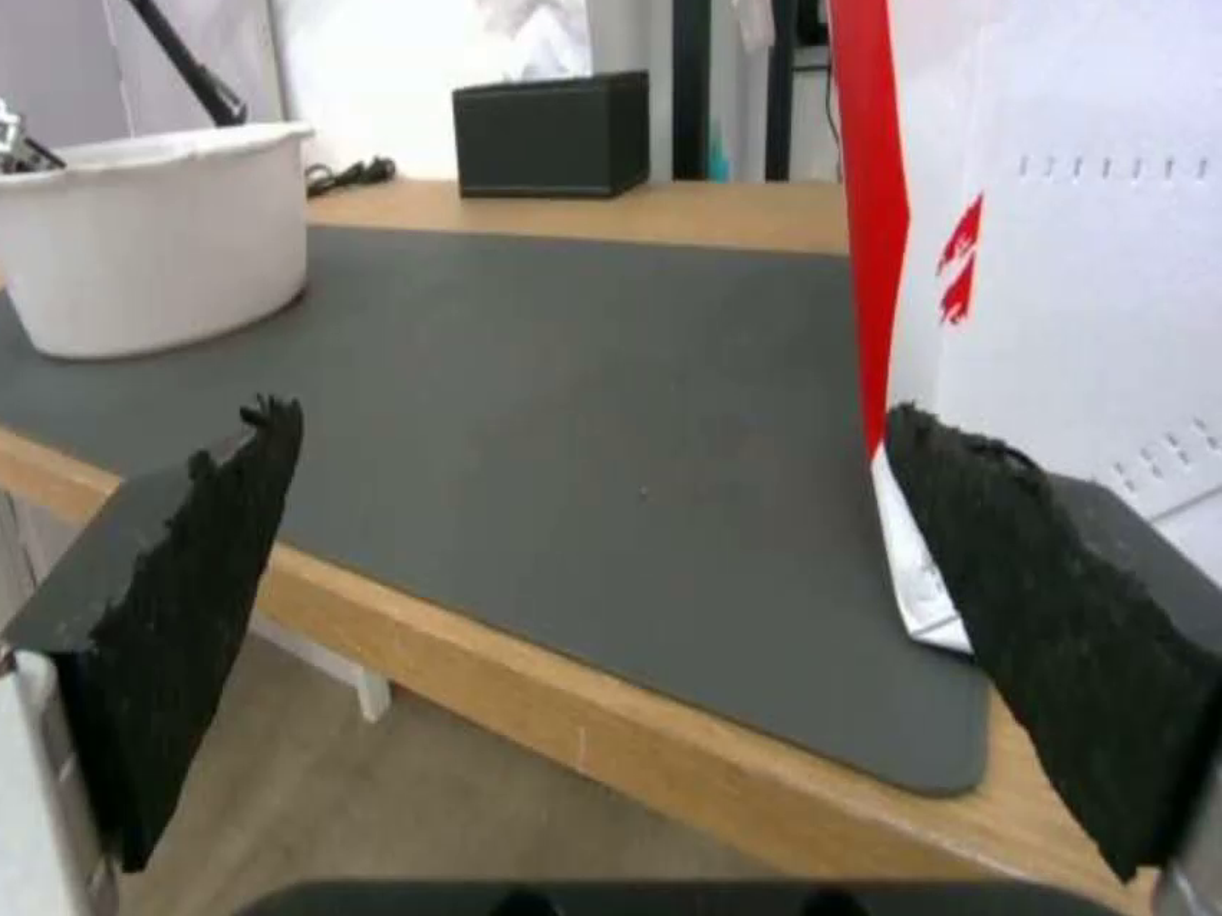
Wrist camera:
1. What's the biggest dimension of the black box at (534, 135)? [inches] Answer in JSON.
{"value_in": 8.9}
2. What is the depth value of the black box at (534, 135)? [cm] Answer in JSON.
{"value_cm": 79.1}
